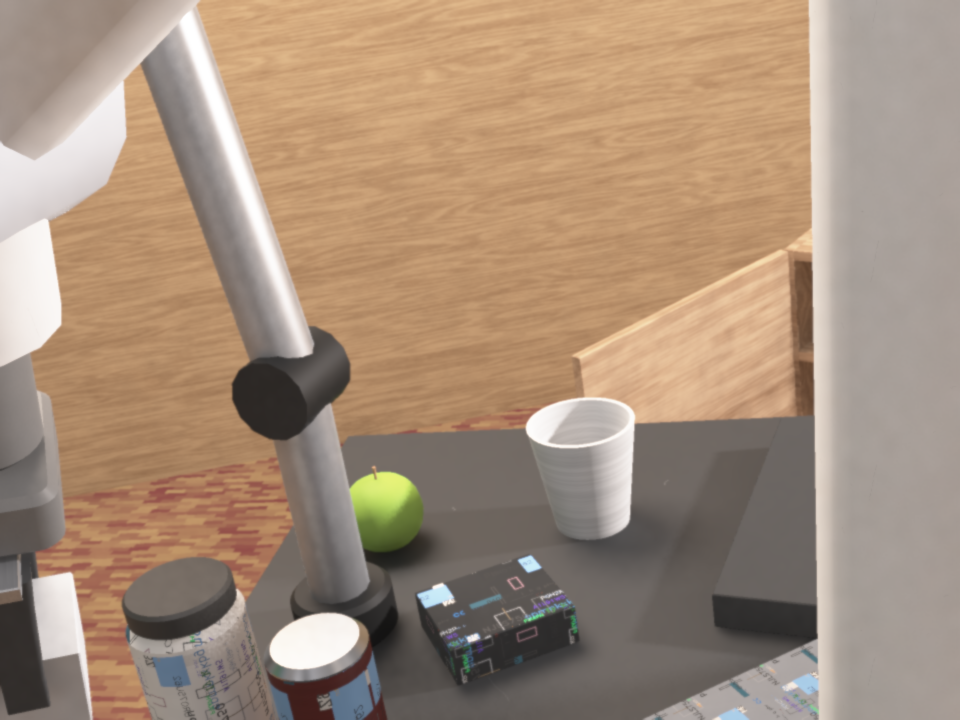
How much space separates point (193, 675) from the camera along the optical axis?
636 millimetres

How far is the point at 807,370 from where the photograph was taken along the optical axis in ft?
5.742

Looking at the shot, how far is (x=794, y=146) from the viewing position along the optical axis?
9.668ft

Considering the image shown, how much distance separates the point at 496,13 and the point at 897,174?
8.379 feet

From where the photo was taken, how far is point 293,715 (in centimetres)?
59.9

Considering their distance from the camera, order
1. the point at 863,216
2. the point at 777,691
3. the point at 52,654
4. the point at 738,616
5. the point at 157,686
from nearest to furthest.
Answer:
the point at 863,216
the point at 52,654
the point at 157,686
the point at 777,691
the point at 738,616

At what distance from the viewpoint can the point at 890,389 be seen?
1.031 feet

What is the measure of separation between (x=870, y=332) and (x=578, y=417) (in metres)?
0.626

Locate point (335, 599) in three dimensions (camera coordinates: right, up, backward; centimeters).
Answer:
(-9.6, -15.9, -81.5)

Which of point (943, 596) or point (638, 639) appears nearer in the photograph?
point (943, 596)

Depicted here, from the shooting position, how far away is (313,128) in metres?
2.778

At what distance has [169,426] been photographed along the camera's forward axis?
3.001 m

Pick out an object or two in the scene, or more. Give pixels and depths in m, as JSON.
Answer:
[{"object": "box", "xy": [496, 618], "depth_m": 0.784}, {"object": "jar", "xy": [195, 644], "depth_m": 0.631}]

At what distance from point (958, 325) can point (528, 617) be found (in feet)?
1.698

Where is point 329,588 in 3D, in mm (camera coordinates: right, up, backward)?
(-100, -151, -811)

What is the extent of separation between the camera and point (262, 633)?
0.858 metres

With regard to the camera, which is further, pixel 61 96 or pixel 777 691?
pixel 777 691

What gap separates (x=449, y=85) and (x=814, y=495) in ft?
6.789
